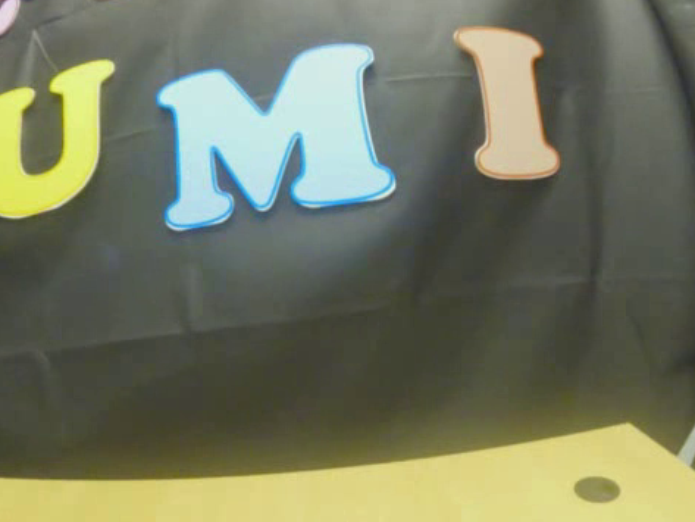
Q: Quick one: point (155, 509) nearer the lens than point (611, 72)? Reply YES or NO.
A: YES
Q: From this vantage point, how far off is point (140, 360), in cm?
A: 66.0
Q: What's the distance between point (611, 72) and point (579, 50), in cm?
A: 7.4
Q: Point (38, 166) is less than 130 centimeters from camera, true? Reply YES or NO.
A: YES
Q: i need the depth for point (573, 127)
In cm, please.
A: 72.9
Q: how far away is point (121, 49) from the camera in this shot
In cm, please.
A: 71.6
